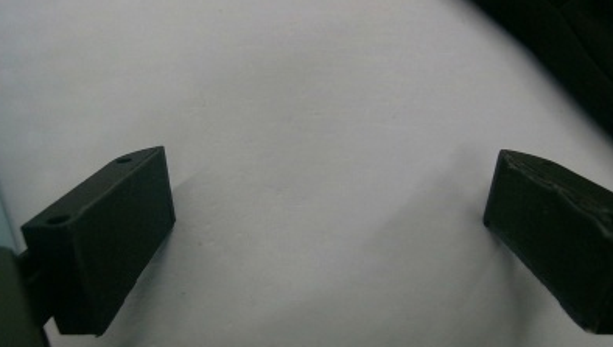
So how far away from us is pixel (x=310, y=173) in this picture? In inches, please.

Approximately 4.1 inches.

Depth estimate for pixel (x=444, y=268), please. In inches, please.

Approximately 3.7 inches.

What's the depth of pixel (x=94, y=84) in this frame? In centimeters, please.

Approximately 11.5 centimeters.

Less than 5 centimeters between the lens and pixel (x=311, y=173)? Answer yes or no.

No.

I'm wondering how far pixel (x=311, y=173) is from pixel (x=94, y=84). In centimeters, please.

Approximately 8.2 centimeters.

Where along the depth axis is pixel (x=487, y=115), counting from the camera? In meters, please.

Approximately 0.116 meters.

